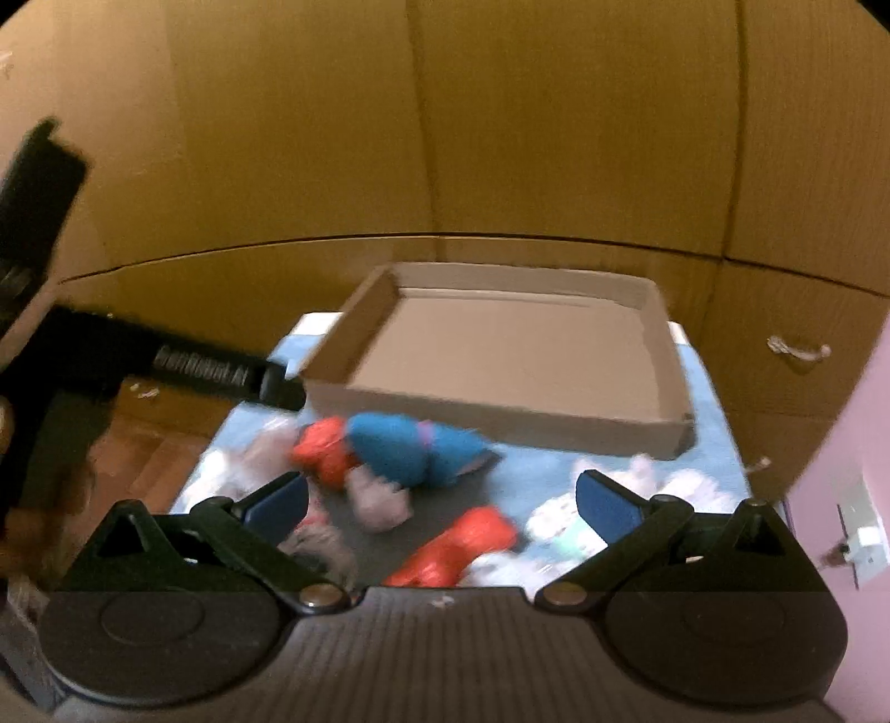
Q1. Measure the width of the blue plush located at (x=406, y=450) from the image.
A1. That'd be about 4.6 cm.

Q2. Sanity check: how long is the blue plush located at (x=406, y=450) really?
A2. It's about 9.4 cm long.

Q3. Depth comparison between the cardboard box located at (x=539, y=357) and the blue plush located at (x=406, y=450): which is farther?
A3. Probably the cardboard box.

